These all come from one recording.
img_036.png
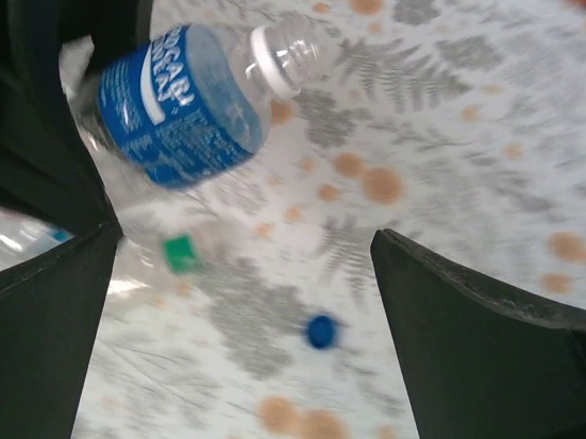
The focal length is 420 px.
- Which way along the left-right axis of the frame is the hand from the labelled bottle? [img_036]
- right
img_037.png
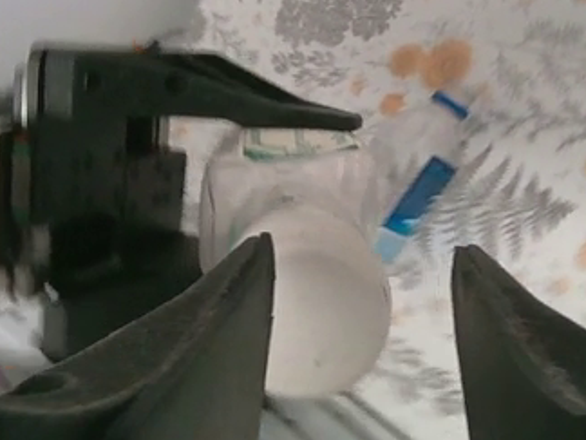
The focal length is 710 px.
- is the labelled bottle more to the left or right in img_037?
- right
